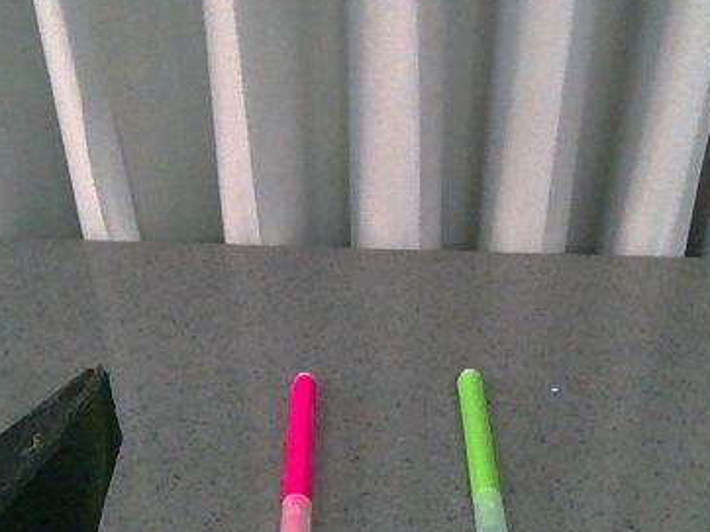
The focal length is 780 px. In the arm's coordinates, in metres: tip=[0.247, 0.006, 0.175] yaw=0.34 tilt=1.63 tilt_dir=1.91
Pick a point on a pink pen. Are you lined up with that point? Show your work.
Pink pen: pixel (301, 444)
Going straight down, the gripper lands: below the picture
Offset right in the picture ≈ -0.049 m
Offset up in the picture ≈ 0.260 m
Picture right, in the arm's axes = (cos(yaw), sin(yaw)) = (cos(0.34), sin(0.34)) = (0.943, 0.333)
Picture up, in the arm's axes = (-sin(yaw), cos(yaw)) = (-0.333, 0.943)
Move = offset right × picture right + offset up × picture up = -0.049 × (0.943, 0.333) + 0.260 × (-0.333, 0.943) = (-0.133, 0.229) m
New position = tip + move = (0.247, 0.006) + (-0.133, 0.229) = (0.114, 0.235) m
Length of the move = √((-0.133)² + 0.229²) = 0.265 m
Lined up (within 0.02 m)? 0.265 ≥ 0.02, so no
